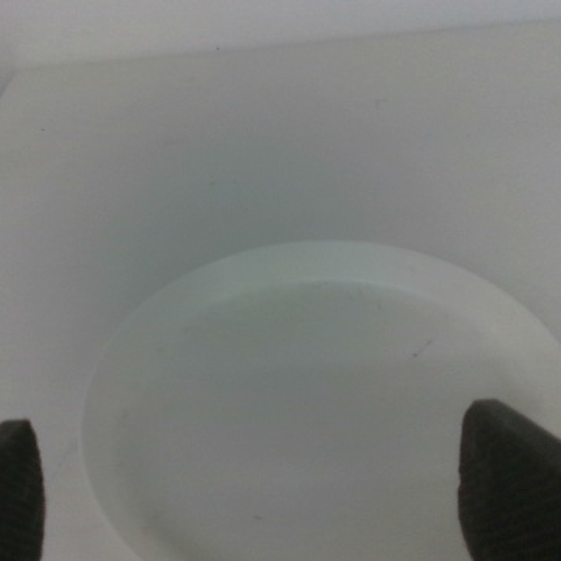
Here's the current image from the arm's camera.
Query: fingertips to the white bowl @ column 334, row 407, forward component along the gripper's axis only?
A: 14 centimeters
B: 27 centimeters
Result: A
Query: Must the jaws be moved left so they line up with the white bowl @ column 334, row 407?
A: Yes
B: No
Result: B
